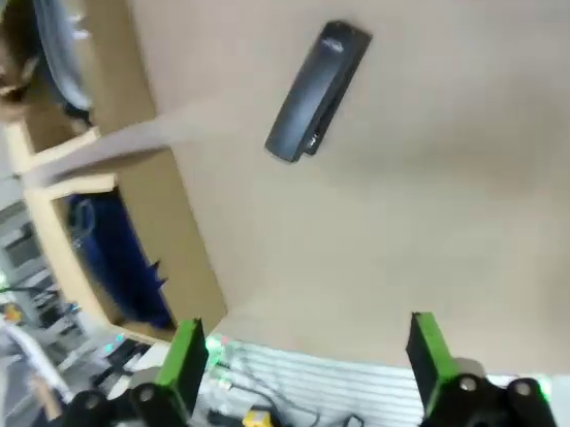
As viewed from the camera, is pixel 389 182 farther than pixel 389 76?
Yes

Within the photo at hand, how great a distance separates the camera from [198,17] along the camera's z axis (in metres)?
0.323

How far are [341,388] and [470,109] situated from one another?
24.11 inches

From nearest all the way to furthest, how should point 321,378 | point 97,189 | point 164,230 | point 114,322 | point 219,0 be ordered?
point 219,0 → point 97,189 → point 164,230 → point 114,322 → point 321,378

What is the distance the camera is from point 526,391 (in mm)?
89

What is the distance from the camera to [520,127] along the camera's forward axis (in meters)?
0.241

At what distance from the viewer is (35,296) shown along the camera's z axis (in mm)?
1866

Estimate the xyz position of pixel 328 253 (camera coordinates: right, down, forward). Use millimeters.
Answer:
(45, 41, 376)

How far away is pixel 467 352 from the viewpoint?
1.155ft

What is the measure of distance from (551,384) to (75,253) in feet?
2.479

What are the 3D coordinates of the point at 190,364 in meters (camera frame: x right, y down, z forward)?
(-0.035, 0.056, 0.126)

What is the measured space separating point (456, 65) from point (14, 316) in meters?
2.519

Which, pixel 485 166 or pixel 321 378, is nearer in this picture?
pixel 485 166

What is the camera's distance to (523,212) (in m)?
0.267

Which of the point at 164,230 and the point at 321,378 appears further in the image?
the point at 321,378

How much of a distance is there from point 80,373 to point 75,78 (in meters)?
2.672

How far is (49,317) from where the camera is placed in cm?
189.3

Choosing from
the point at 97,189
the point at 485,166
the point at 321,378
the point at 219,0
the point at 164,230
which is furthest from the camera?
the point at 321,378

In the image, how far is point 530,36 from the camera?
0.207 metres

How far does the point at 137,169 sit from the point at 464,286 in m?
0.351

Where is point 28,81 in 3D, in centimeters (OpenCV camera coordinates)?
(-31.1, -16.3, 35.6)

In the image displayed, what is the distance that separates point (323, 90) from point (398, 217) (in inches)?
5.32

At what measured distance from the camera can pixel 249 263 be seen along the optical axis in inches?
17.16
